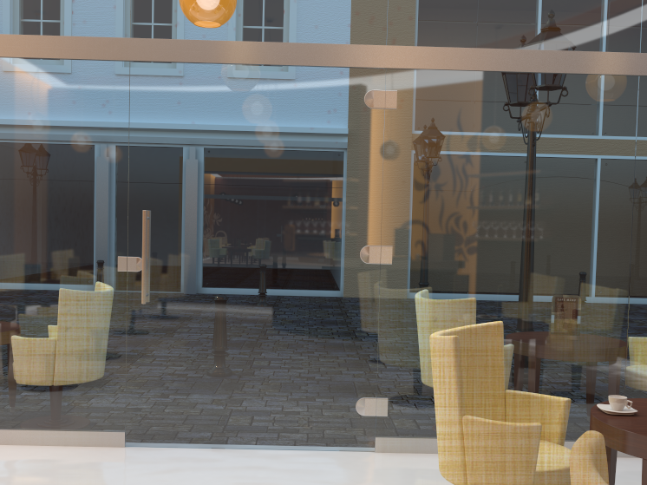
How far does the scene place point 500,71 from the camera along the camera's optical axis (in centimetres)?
500

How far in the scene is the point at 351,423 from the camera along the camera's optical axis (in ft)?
16.5

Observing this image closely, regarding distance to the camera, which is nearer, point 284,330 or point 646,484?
point 646,484

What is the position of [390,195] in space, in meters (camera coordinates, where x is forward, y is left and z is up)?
(4.99, -0.44, 0.30)

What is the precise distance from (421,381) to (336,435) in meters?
0.67

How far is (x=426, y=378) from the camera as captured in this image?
5022 mm

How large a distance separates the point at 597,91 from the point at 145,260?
3112mm

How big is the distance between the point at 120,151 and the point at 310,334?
1700 millimetres

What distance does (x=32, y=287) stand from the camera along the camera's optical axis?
4.97 metres

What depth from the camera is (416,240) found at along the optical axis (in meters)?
5.01

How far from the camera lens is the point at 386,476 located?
4.52 meters

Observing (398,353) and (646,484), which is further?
(398,353)

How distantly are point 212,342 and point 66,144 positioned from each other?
1.58 m

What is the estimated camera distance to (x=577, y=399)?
198 inches

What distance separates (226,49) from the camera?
4.95 m

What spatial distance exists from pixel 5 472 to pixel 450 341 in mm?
2808

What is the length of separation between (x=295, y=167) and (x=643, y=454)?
278cm

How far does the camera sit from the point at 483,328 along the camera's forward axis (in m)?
3.83

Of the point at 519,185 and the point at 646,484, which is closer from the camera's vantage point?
the point at 646,484

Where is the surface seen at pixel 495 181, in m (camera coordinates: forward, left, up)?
(5.01, -1.12, 0.39)

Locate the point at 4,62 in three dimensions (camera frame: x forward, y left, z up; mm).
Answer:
(4942, 2031, 1148)
